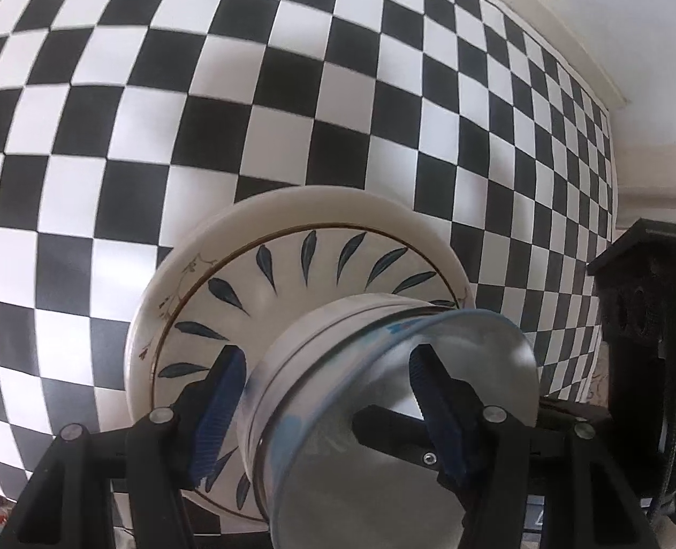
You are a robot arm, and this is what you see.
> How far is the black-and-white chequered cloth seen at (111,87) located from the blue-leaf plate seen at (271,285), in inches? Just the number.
6.1
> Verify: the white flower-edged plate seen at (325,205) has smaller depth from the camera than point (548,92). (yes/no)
yes
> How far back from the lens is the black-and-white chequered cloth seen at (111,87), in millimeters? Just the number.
135
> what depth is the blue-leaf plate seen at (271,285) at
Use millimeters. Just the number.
158
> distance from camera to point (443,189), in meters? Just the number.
0.238
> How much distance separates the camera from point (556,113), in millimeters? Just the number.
306
